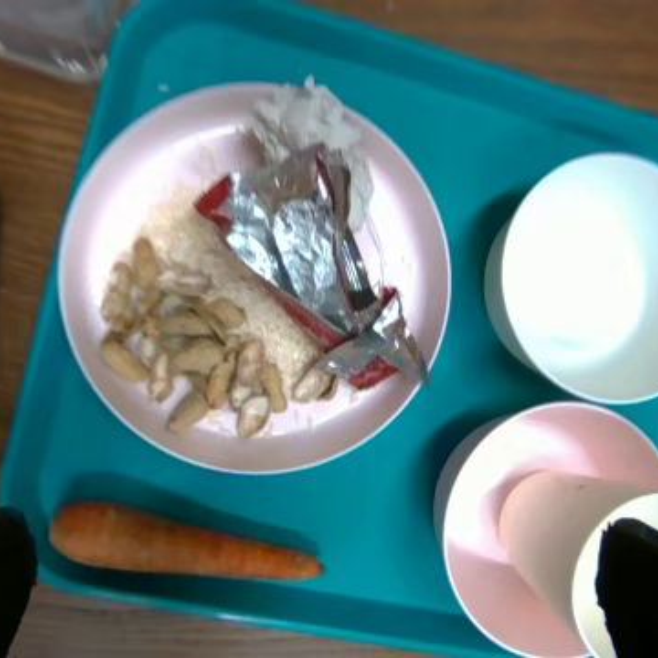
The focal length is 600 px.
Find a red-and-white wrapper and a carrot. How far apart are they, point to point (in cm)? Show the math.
Red-and-white wrapper: at (276, 207), depth ≈ 25.6 cm
Carrot: at (106, 536), depth ≈ 26.3 cm
Offset across the image ≈ 16.4 cm
Depth offset = 26.3 − 25.6 = 0.7 cm
Total distance = √(offset across the image² + depth offset²) = √(16.4² + 0.7²) = 16.4 cm
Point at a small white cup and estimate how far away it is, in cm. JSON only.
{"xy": [605, 262], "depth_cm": 32.6}
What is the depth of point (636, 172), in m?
0.288
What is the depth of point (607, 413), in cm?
28.0
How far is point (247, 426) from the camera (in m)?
0.291
